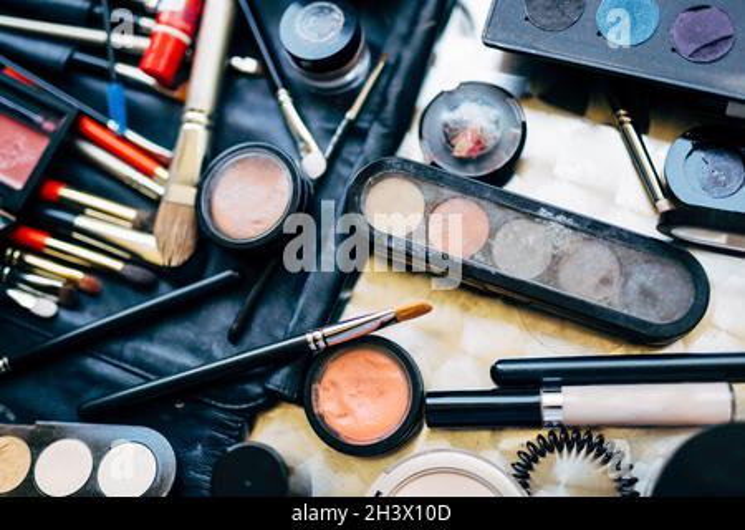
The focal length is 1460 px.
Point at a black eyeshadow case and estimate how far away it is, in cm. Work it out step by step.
Location: (532, 287)
Edges: (350, 187), (701, 313)
Apparent size = sqrt((701 - 350)**2 + (313 - 187)**2) = 373 px
Actual size ~ 15.2 cm
Depth = focal length * actual size / apparent size = 1460 * 15.2 / 373 = 59.5 cm
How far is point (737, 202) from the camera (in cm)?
59.2
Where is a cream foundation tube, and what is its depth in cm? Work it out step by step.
Location: (585, 406)
Edges: (426, 409), (734, 403)
Apparent size = sqrt((734 - 426)**2 + (409 - 403)**2) = 308 px
Actual size ~ 12.1 cm
Depth = focal length * actual size / apparent size = 1460 * 12.1 / 308 = 57.4 cm
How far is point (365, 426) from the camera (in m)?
0.60
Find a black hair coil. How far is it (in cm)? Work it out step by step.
Location: (578, 448)
Edges: (519, 451), (633, 466)
Apparent size = sqrt((633 - 519)**2 + (466 - 451)**2) = 115 px
Actual size ~ 4.6 cm
Depth = focal length * actual size / apparent size = 1460 * 4.6 / 115 = 58.4 cm
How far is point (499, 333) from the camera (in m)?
0.61
